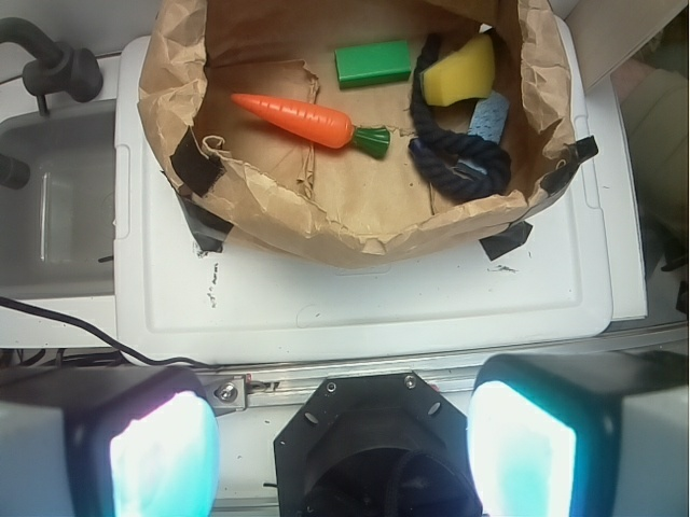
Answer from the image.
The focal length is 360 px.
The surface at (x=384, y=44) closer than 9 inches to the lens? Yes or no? No.
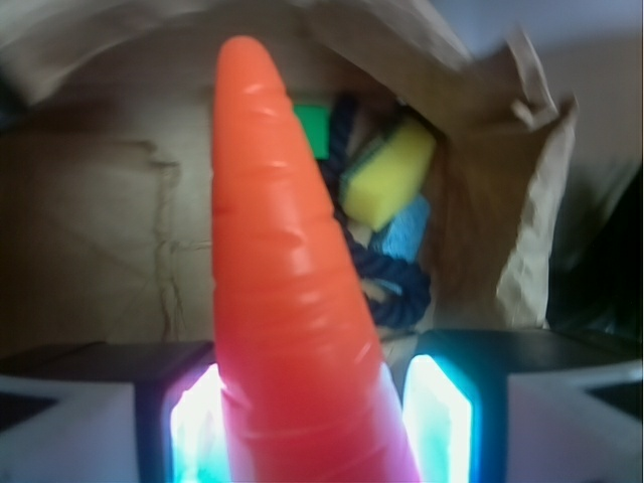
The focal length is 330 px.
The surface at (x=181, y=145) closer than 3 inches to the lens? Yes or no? No.
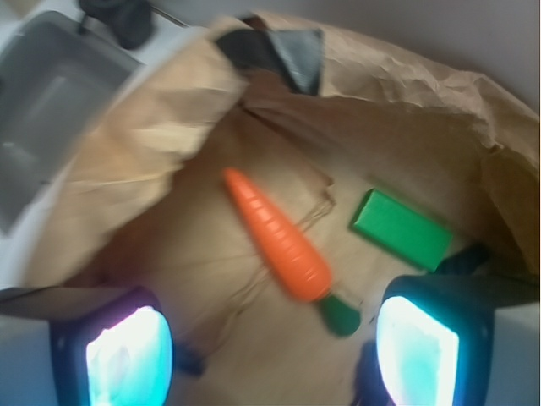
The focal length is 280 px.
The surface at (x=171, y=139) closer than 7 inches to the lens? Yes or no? Yes.
